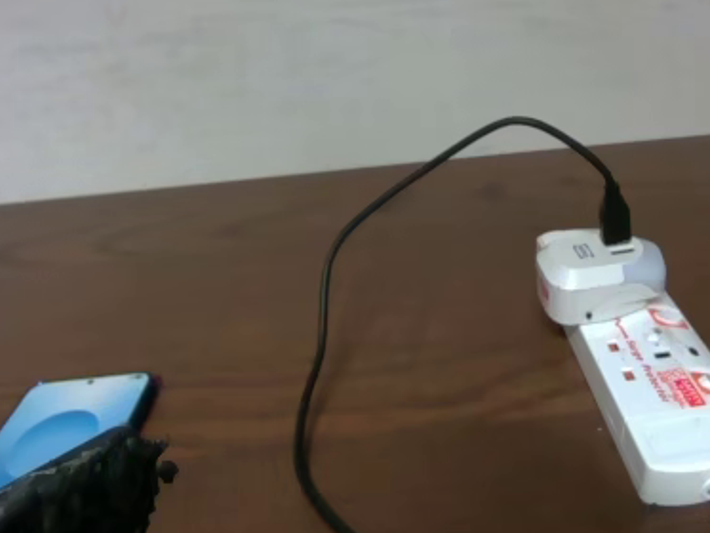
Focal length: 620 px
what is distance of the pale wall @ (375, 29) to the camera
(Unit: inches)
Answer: 21.9 inches
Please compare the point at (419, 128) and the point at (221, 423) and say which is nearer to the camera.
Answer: the point at (221, 423)
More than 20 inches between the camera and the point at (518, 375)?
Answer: no
